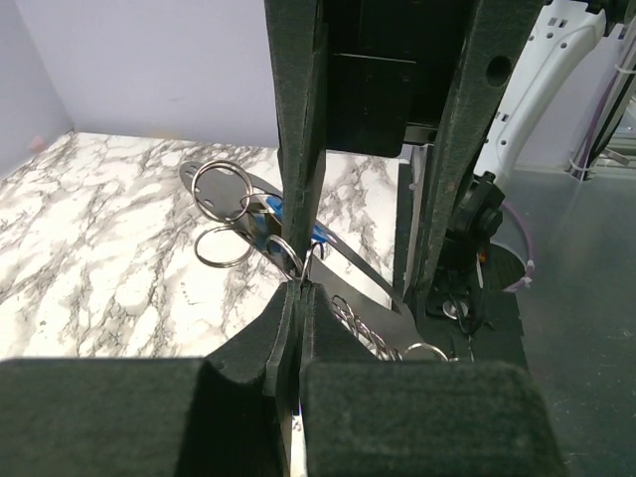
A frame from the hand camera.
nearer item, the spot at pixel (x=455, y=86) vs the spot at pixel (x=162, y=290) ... the spot at pixel (x=455, y=86)
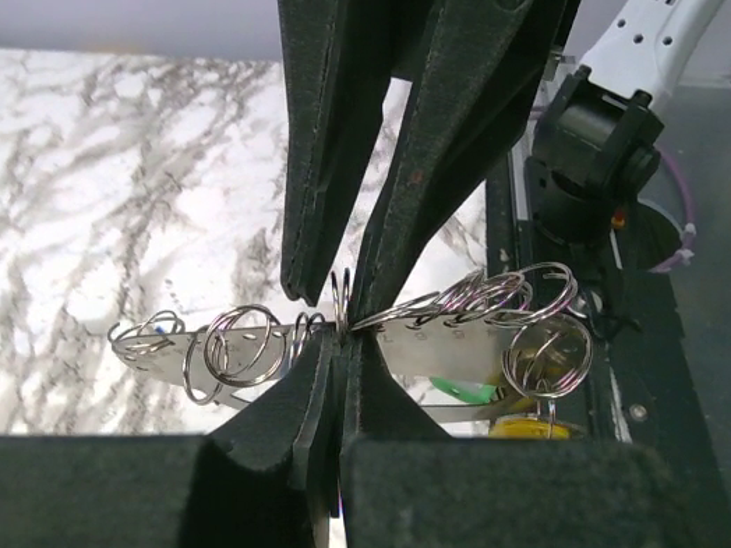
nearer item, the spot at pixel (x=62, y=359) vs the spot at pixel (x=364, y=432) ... the spot at pixel (x=364, y=432)
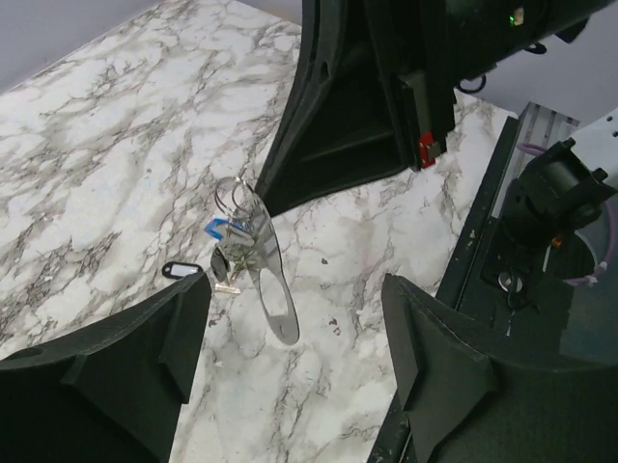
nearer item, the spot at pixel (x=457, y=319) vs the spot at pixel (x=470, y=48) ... the spot at pixel (x=457, y=319)
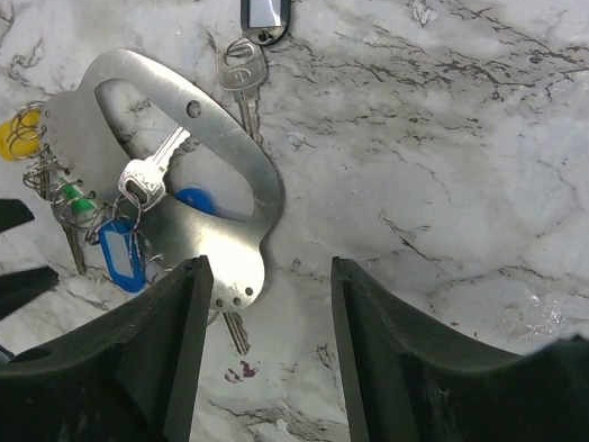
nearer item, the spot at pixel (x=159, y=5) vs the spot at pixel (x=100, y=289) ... the spot at pixel (x=159, y=5)
